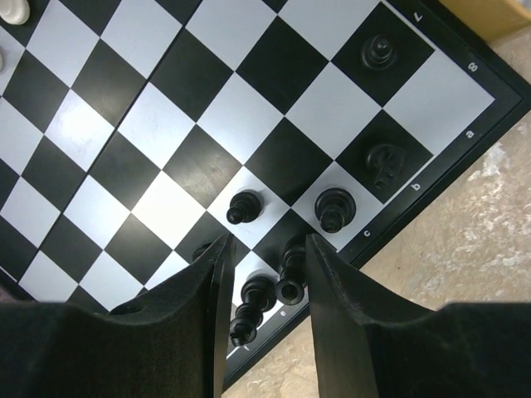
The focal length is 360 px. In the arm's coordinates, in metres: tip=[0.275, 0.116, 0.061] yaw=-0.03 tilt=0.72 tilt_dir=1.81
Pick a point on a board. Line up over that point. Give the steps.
Board: pixel (168, 104)
Where the gripper would land: (286, 221)
Error right in the picture ~ -0.059 m
Error up in the picture ~ 0.058 m
Picture right, in the arm's axes = (cos(yaw), sin(yaw)) = (cos(-0.03), sin(-0.03)) = (1.000, -0.030)
Picture up, in the arm's axes = (-sin(yaw), cos(yaw)) = (0.030, 1.000)
Move = error right * picture right + error up * picture up = -0.059 * (1.000, -0.030) + 0.058 * (0.030, 1.000) = (-0.057, 0.060) m
Goal = tip + move = (0.275, 0.116) + (-0.057, 0.060) = (0.218, 0.176) m
Length of the move = sqrt((-0.057)**2 + 0.060**2) = 0.083 m
Lined up to begin with (within 0.02 m)? 0.083 >= 0.02, so no
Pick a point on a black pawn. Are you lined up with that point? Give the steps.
Black pawn: pixel (246, 203)
Where the gripper would land: (286, 221)
Error right in the picture ~ -0.019 m
Error up in the picture ~ 0.009 m
Picture right, in the arm's axes = (cos(yaw), sin(yaw)) = (cos(-0.03), sin(-0.03)) = (1.000, -0.030)
Picture up, in the arm's axes = (-sin(yaw), cos(yaw)) = (0.030, 1.000)
Move = error right * picture right + error up * picture up = -0.019 * (1.000, -0.030) + 0.009 * (0.030, 1.000) = (-0.019, 0.010) m
Goal = tip + move = (0.275, 0.116) + (-0.019, 0.010) = (0.256, 0.126) m
Length of the move = sqrt((-0.019)**2 + 0.010**2) = 0.021 m
Lined up (within 0.02 m)? 0.021 >= 0.02, so no
